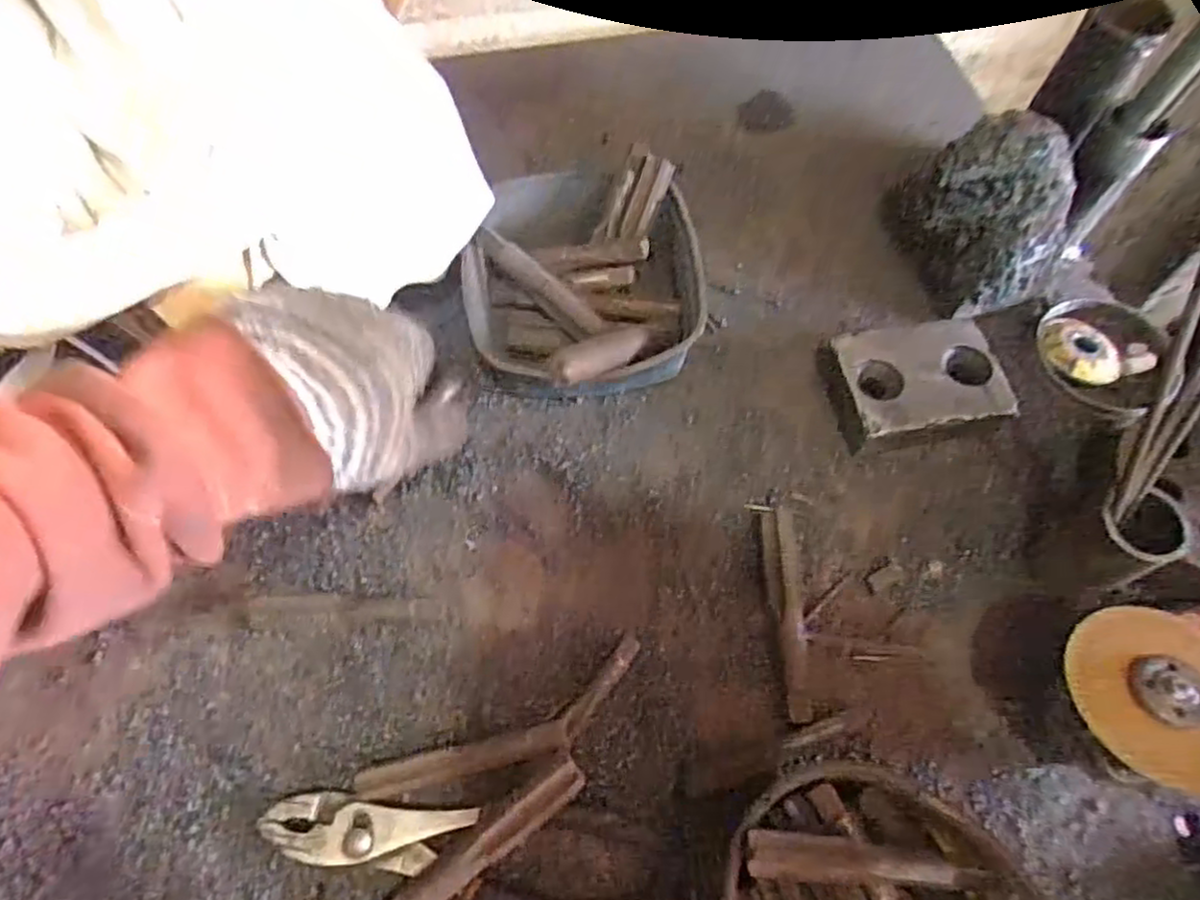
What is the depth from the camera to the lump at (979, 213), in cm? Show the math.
Opposite edges: (917, 271), (1073, 150)
Actual size across the line of sight ~ 12.9 cm
Apparent size = sqrt((1073 - 917)**2 + (271 - 150)**2) = 197 px
Focal length ~ 730 px
Depth = focal length * actual size / apparent size = 730 * 12.9 / 197 = 47.8 cm
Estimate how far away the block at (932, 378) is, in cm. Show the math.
Opposite edges: (830, 400), (998, 360)
Actual size across the line of sight ~ 11.3 cm
Apparent size = sqrt((998 - 830)**2 + (400 - 360)**2) = 173 px
Depth = focal length * actual size / apparent size = 730 * 11.3 / 173 = 47.7 cm
